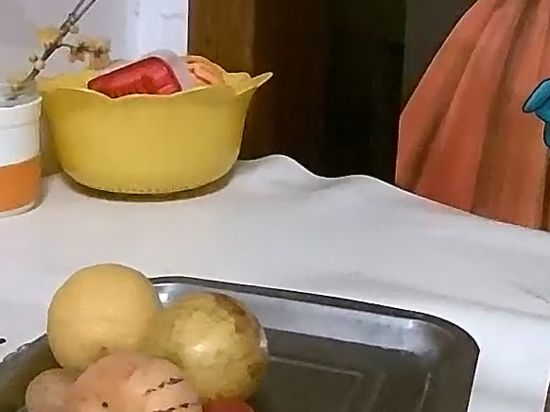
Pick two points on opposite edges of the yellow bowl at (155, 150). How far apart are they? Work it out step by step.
Actual size: about 16.2 cm
Opposite edges: (51, 132), (242, 134)
Apparent size = sqrt((242 - 51)^2 + (134 - 132)^2) = 191 px
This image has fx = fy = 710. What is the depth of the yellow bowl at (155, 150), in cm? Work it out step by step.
Distance = focal length * actual size / apparent size = 710 * 16.2 / 191 = 60.2 cm
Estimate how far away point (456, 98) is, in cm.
83.3
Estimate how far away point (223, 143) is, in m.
0.59
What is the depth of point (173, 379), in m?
0.25
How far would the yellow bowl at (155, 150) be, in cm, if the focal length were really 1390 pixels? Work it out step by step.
Distance = focal length * actual size / apparent size = 1390 * 16.2 / 191 = 117.9 cm
